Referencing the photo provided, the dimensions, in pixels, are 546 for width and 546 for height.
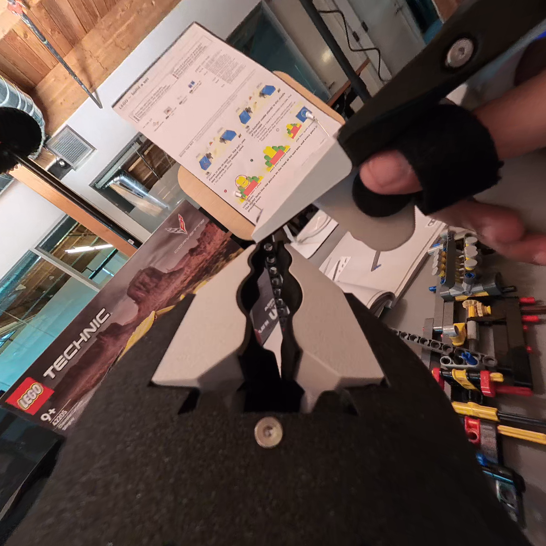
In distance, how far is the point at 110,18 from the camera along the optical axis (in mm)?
2921

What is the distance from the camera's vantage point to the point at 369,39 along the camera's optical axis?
403.9 centimetres

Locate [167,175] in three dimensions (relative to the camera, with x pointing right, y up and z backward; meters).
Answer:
(-1.781, 1.637, -3.861)

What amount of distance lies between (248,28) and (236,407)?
17.312ft

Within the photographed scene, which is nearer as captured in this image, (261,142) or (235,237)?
(261,142)

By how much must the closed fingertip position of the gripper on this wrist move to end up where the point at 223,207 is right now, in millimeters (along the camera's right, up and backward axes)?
(-105, 125, -336)

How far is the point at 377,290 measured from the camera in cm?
27.1

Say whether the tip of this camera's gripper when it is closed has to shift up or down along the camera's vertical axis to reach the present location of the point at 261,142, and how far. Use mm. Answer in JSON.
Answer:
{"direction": "up", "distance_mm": 269}

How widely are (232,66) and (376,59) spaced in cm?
531.3

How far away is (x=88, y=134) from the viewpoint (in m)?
3.10

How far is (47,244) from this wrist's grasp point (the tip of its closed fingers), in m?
4.56

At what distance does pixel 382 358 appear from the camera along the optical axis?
70 millimetres

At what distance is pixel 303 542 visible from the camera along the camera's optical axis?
3.7 centimetres

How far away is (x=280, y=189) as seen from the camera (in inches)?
19.07

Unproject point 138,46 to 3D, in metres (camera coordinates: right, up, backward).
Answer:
(-1.796, 3.017, -3.055)

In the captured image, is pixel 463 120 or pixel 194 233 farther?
pixel 194 233

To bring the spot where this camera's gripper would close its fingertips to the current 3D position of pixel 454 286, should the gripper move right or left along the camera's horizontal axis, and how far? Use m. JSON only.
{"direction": "right", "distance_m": 0.161}

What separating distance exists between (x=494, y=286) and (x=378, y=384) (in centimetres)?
19.1

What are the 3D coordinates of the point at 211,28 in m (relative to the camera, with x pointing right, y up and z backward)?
(-0.888, 3.518, -3.289)

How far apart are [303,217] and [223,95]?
4.861ft

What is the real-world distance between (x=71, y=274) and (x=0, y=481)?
309.0cm

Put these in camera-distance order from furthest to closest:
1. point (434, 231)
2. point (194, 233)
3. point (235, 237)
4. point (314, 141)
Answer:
point (235, 237) > point (314, 141) > point (194, 233) > point (434, 231)

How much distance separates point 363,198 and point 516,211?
6.4cm

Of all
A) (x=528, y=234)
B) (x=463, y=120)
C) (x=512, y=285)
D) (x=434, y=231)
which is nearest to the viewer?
(x=463, y=120)

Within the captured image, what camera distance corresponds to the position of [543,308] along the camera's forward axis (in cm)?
16.4

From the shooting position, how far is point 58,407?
33.2 centimetres

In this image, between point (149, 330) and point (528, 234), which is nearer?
point (149, 330)
